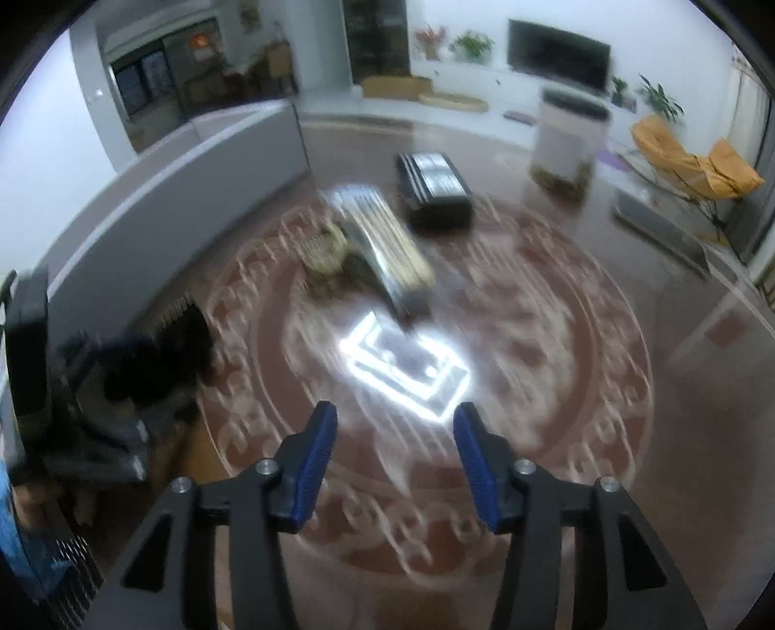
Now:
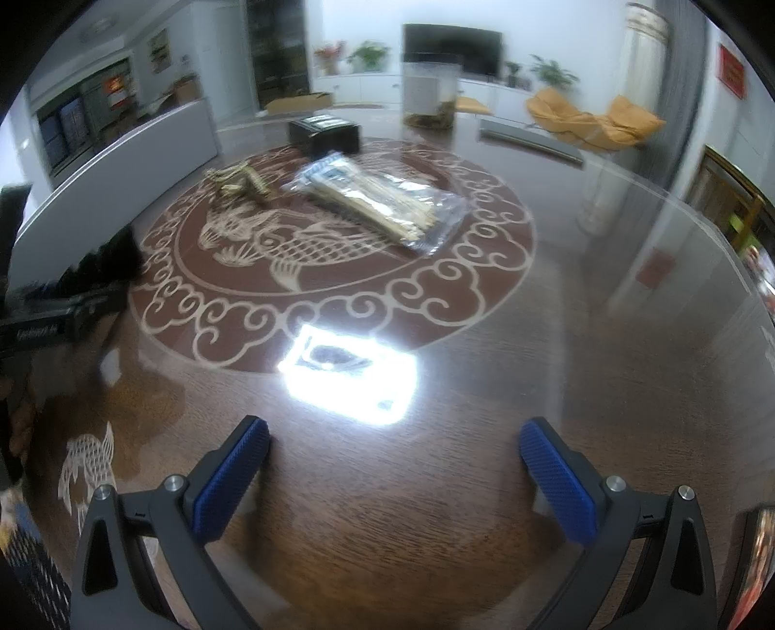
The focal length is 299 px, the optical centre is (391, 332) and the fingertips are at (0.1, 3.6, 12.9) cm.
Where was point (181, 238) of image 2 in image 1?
[261, 332]
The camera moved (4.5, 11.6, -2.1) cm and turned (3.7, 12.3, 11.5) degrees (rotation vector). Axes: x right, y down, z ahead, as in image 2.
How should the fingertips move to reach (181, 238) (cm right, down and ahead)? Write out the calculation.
Match in image 1: (261, 332)
Lens distortion: too large to triangulate
Estimated depth ≈ 20.4 cm
Right of the camera ≈ -18.3 cm
Down from the camera ≈ -8.2 cm
From the fingertips = (right, down, depth) − fingertips = (-18.3, -8.2, 20.4) − (0.1, 3.6, 12.9) = (-18.4, -11.8, 7.5) cm
Is that point where the fingertips would close? no
